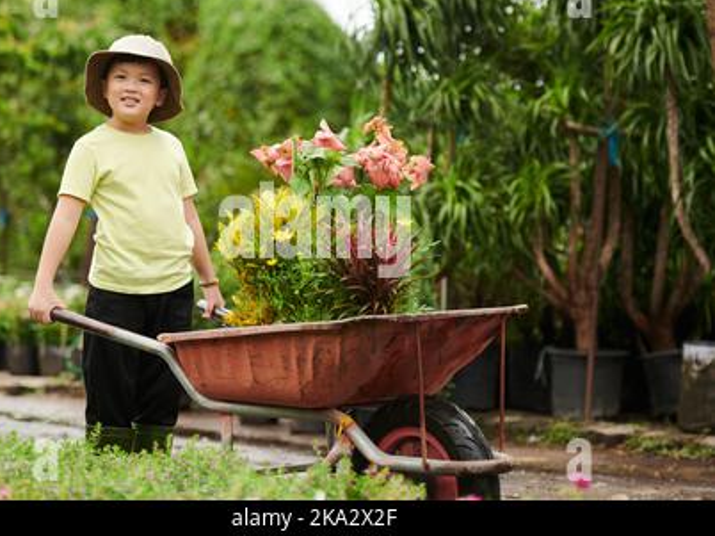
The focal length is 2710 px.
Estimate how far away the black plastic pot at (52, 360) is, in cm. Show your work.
Edge pixels: (52, 345), (52, 376)
True size ≈ 18.9 cm
Apparent size = 376 − 345 = 31 px
Depth = focal length × true size ÷ apparent size = 2710 × 18.9 ÷ 31 = 1652.2 cm
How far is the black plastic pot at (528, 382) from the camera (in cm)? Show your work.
Edge pixels: (528, 342), (528, 412)
True size ≈ 35.6 cm
Apparent size = 412 − 342 = 70 px
Depth = focal length × true size ÷ apparent size = 2710 × 35.6 ÷ 70 = 1378.2 cm
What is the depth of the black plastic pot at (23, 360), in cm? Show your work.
Edge pixels: (3, 358), (37, 358)
True size ≈ 21.4 cm
Apparent size = 37 − 3 = 34 px
Depth = focal length × true size ÷ apparent size = 2710 × 21.4 ÷ 34 = 1705.7 cm
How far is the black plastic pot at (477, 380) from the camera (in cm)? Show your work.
Edge pixels: (491, 344), (491, 410)
True size ≈ 33.8 cm
Apparent size = 410 − 344 = 66 px
Depth = focal length × true size ÷ apparent size = 2710 × 33.8 ÷ 66 = 1387.8 cm
